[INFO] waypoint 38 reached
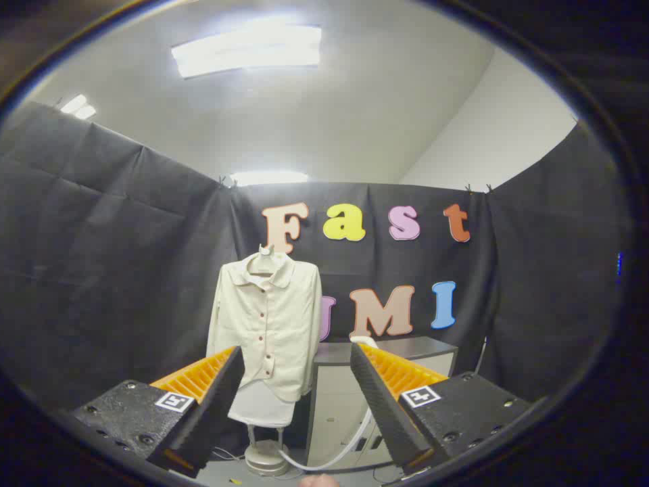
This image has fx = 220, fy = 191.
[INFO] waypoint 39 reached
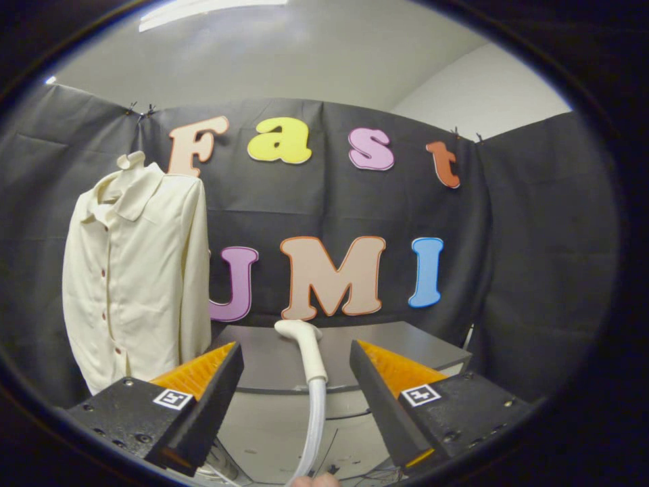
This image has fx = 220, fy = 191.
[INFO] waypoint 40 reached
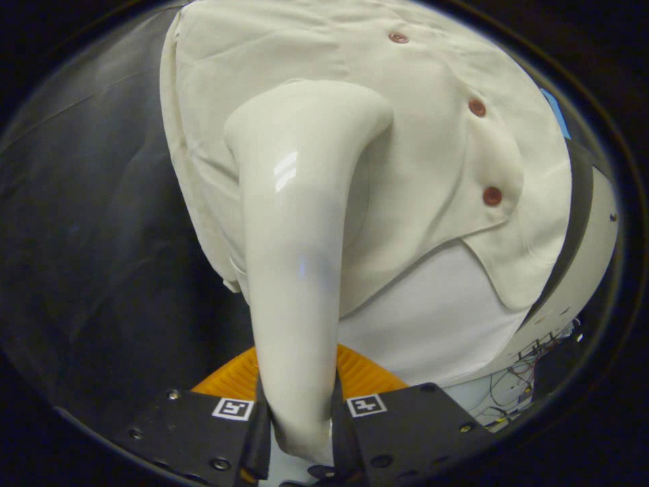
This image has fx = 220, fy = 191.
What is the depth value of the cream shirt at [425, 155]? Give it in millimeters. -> It's about 125 millimetres away.
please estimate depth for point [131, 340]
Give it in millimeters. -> I'd estimate 219 millimetres.
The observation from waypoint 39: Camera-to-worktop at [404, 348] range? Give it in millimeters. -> About 377 millimetres from the camera.
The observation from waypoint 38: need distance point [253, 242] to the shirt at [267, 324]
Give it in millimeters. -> They're about 624 millimetres apart.
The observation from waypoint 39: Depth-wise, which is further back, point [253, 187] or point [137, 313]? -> Point [253, 187] is the farther one.
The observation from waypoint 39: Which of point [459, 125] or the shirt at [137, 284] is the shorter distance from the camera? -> The closer one is the shirt at [137, 284].
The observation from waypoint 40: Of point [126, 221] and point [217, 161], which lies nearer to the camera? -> Point [217, 161], I think.
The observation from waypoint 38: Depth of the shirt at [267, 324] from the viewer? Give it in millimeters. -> Looks like 706 millimetres.
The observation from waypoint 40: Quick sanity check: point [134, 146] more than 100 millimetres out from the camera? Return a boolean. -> True
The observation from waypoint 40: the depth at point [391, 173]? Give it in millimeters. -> I'd say 136 millimetres.
